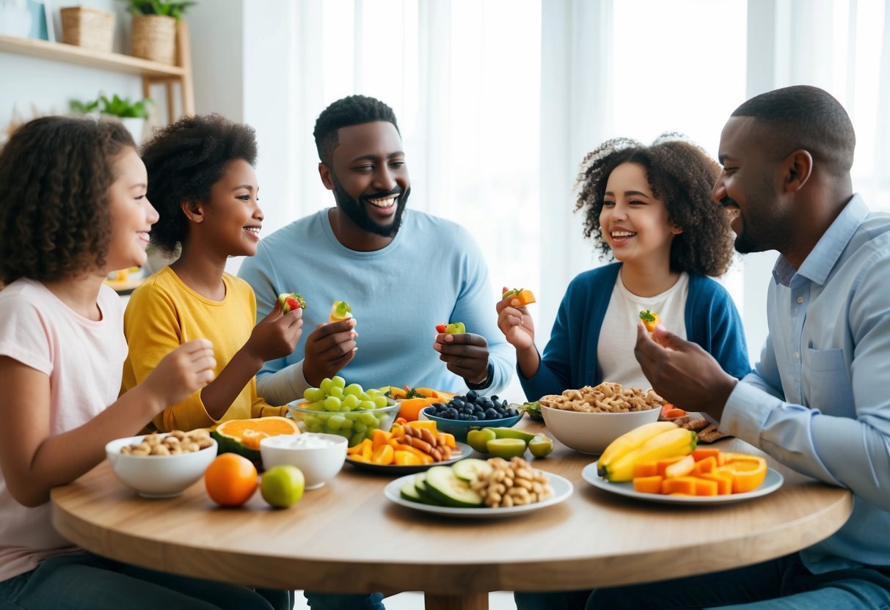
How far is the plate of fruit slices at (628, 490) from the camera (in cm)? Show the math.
Edge pixels: (583, 479), (782, 485)
True span ~ 30.5 cm
Span in the image = sqrt((782 - 583)**2 + (485 - 479)**2) = 199 px
Focal length ~ 850 px
Distance from the camera = focal length * true span / span in the image = 850 * 30.5 / 199 = 130.3 cm
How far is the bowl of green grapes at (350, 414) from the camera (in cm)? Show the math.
Edge pixels: (295, 401), (387, 430)
True span ~ 18.4 cm
Span in the image = sqrt((387 - 295)**2 + (430 - 401)**2) = 96 px
Distance from the camera = focal length * true span / span in the image = 850 * 18.4 / 96 = 162.9 cm
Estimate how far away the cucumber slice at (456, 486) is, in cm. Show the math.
Edge pixels: (431, 467), (475, 507)
True span ~ 8.6 cm
Span in the image = sqrt((475 - 431)**2 + (507 - 467)**2) = 59 px
Distance from the camera = focal length * true span / span in the image = 850 * 8.6 / 59 = 123.9 cm
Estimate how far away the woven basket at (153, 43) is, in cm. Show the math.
Edge pixels: (154, 15), (154, 61)
True span ~ 22.2 cm
Span in the image = 61 - 15 = 46 px
Distance from the camera = focal length * true span / span in the image = 850 * 22.2 / 46 = 410.2 cm
